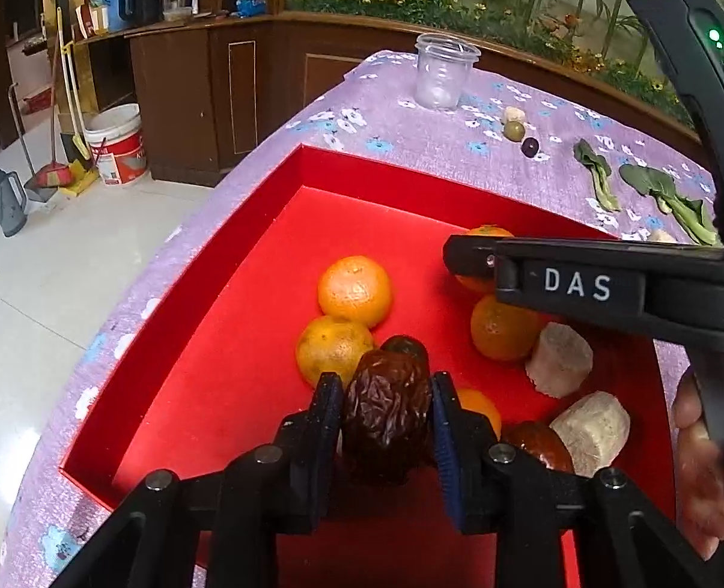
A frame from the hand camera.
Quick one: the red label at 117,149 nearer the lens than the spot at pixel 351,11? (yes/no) no
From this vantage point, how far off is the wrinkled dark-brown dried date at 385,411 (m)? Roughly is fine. 0.10 meters
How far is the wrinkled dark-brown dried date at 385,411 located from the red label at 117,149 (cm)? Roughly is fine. 179 centimeters
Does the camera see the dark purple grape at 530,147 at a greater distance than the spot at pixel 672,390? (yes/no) yes
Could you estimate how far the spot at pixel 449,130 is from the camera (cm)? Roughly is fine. 36 centimeters
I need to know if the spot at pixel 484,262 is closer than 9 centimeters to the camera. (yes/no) no
